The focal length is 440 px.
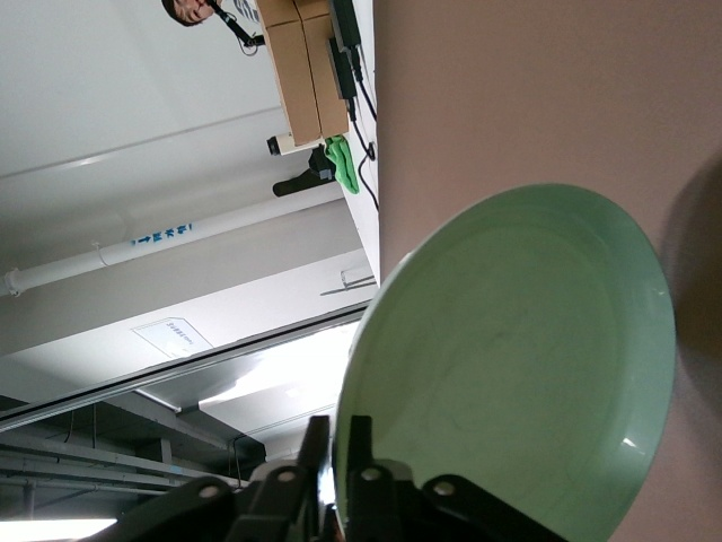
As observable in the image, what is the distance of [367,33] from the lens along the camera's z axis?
611mm

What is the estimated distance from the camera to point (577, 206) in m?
0.17

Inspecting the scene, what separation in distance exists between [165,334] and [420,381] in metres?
3.01

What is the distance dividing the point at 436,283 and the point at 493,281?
28 millimetres

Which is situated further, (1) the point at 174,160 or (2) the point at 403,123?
(1) the point at 174,160

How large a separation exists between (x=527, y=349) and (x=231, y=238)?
2.83 metres

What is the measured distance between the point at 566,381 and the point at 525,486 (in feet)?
0.17

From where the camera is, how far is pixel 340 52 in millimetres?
765

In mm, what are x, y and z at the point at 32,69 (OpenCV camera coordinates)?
(-1621, -1006, 2118)

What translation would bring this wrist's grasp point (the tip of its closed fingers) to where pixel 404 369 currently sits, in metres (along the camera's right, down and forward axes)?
(0.026, -0.026, 0.007)

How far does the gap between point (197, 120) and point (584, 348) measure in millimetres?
2711

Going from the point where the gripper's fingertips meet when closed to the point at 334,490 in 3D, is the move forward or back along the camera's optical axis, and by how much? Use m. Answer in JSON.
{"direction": "back", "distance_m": 0.028}

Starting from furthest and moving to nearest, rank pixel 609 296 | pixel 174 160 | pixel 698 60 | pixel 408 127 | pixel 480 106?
pixel 174 160 → pixel 408 127 → pixel 480 106 → pixel 609 296 → pixel 698 60

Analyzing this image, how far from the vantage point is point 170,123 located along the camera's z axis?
8.155 ft

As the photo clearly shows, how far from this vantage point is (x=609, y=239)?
0.601 ft

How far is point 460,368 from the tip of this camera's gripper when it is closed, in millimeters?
61

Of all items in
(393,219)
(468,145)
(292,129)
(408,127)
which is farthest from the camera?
(292,129)

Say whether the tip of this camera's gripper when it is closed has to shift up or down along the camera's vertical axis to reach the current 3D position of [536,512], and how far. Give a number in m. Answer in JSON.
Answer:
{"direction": "down", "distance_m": 0.048}

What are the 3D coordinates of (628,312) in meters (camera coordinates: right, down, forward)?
(0.120, 0.017, 0.197)

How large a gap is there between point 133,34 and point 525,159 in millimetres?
2471

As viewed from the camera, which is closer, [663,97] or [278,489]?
[278,489]

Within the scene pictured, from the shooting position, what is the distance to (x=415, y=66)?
0.45 meters

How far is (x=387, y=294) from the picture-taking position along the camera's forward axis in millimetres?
154

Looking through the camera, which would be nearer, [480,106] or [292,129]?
[480,106]

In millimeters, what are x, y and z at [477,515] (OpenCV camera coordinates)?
(26, 54, 98)

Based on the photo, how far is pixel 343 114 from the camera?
0.90 m

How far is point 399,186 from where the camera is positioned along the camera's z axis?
68.0 cm
